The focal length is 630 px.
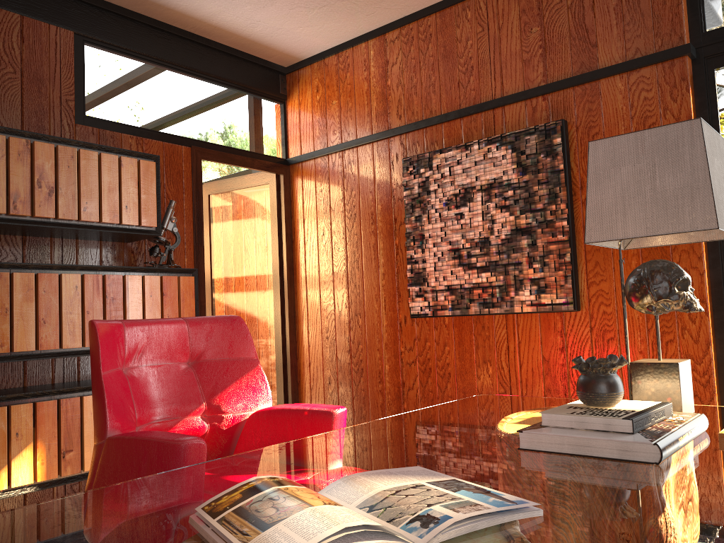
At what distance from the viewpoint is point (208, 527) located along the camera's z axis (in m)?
0.87

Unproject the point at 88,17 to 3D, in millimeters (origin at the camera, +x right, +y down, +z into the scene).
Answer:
(-1359, -1261, 3110)

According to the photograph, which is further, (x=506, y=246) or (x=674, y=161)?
(x=506, y=246)

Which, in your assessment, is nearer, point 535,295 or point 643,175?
point 643,175

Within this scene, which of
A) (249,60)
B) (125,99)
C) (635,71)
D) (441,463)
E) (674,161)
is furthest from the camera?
(249,60)

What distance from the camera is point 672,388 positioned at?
5.22 ft

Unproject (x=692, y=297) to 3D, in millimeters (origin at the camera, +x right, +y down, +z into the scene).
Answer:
(848, 66, 1609)

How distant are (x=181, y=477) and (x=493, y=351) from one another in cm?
213

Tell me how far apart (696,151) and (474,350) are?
1811 millimetres

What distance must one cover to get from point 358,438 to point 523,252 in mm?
1676

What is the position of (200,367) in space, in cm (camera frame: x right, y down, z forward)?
(-56, 33, 216)

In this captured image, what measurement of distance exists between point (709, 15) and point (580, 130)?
0.66 m

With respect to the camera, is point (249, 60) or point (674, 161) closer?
point (674, 161)

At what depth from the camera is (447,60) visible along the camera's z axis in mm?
3312

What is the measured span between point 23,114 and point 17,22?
419 mm

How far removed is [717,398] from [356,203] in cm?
209

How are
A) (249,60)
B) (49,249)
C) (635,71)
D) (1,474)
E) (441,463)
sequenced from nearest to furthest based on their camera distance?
1. (441,463)
2. (1,474)
3. (635,71)
4. (49,249)
5. (249,60)

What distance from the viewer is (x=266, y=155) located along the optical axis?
396 centimetres

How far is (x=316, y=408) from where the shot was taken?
1919 mm

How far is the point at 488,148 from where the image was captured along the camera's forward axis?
10.1 ft

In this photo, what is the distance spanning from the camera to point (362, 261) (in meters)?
3.66

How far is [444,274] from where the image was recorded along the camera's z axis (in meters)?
3.21

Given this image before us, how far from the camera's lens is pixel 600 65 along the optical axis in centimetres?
279
